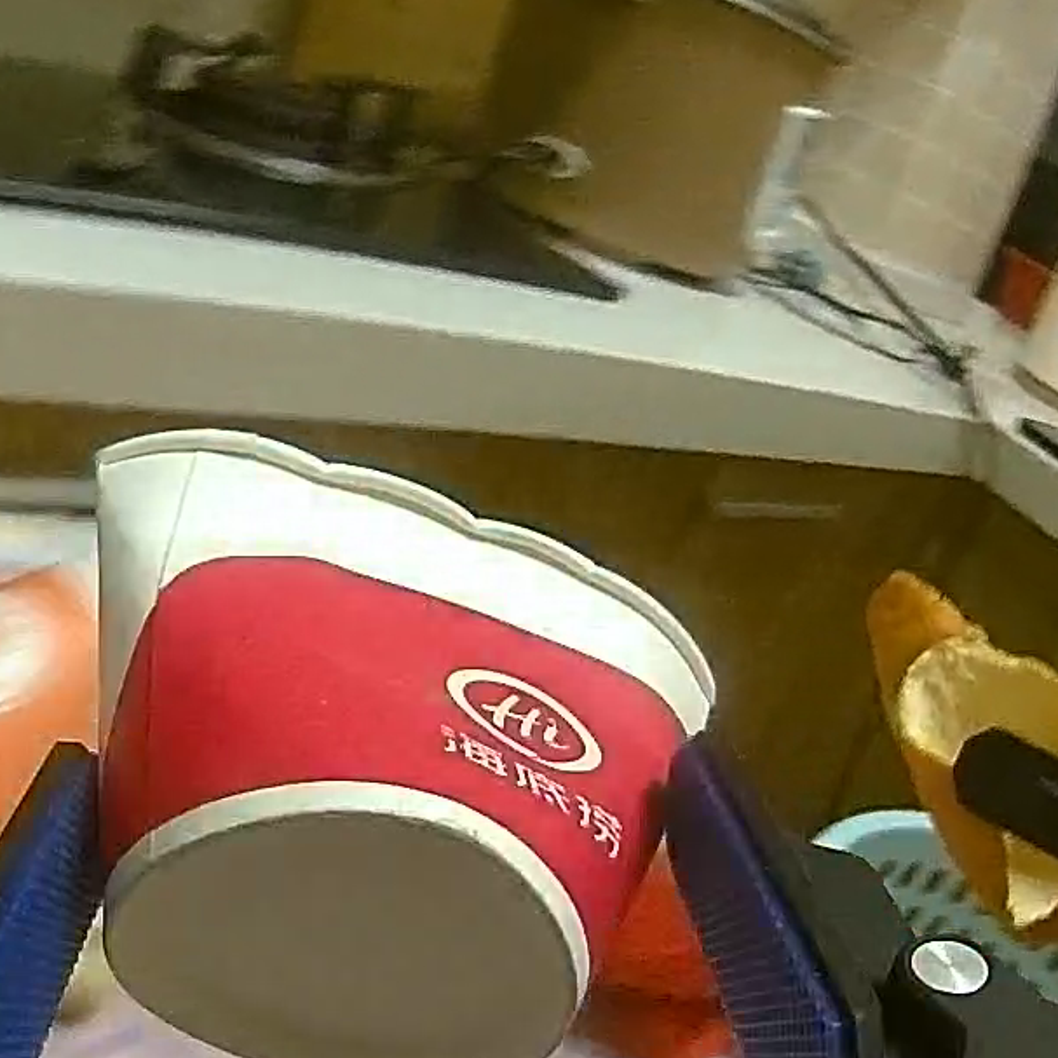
Not the length, the width: how wide is the red paper cup? I need it in mm. Digits only.
63

